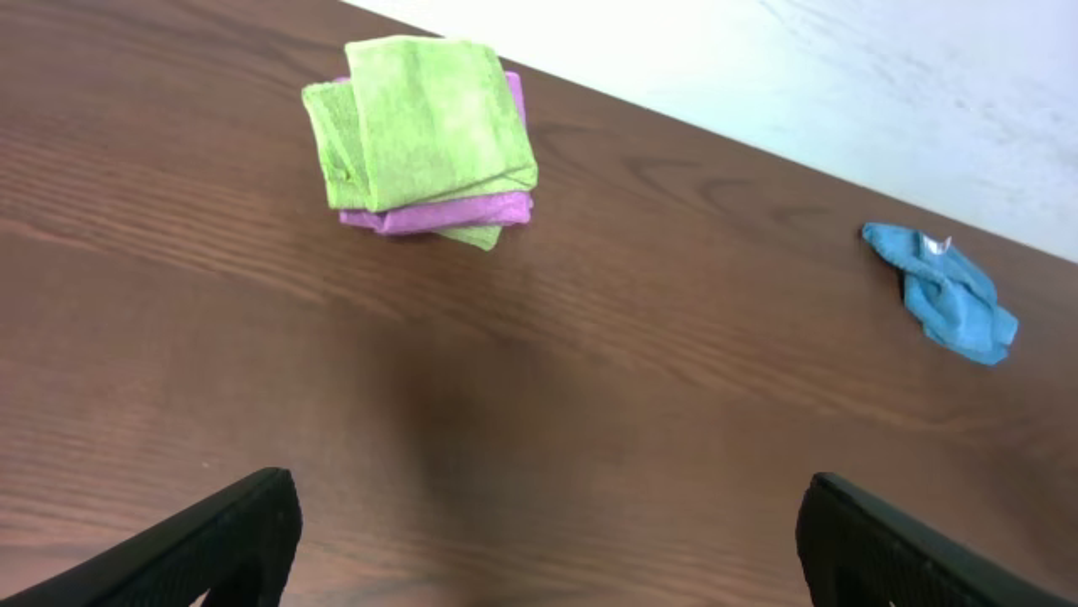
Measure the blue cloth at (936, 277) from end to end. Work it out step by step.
Actual size ~ 19.9 cm
Edges: (899, 226), (997, 360)
Apparent size = sqrt((997 - 899)**2 + (360 - 226)**2) = 166 px
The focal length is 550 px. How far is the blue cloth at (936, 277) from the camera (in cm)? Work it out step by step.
Distance from the camera = focal length * actual size / apparent size = 550 * 19.9 / 166 = 65.9 cm
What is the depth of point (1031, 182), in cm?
75.9
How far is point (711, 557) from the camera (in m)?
0.439
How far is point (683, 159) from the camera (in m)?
0.650
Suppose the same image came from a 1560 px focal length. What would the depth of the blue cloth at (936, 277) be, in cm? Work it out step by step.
Distance from the camera = focal length * actual size / apparent size = 1560 * 19.9 / 166 = 187.0 cm
